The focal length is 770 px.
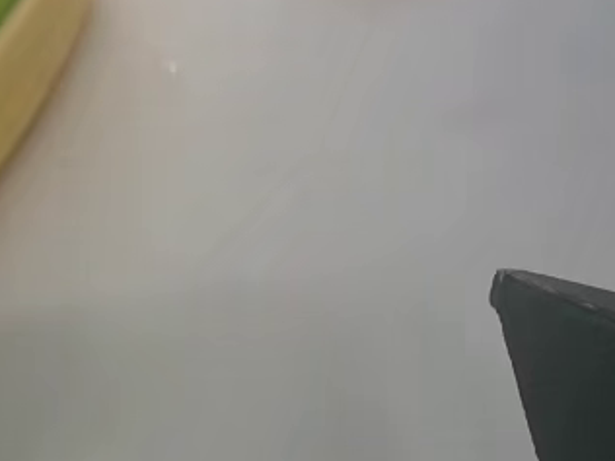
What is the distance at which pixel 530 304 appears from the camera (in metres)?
0.094

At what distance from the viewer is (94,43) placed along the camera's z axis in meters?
0.228

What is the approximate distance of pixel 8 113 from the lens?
173 mm

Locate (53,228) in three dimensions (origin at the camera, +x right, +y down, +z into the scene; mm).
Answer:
(-63, -1, 184)

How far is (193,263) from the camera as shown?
0.586 feet

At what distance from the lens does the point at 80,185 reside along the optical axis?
19.3 centimetres

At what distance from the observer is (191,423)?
0.495 ft

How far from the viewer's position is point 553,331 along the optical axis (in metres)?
0.090

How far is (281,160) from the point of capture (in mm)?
201

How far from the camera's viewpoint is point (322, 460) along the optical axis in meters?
0.145
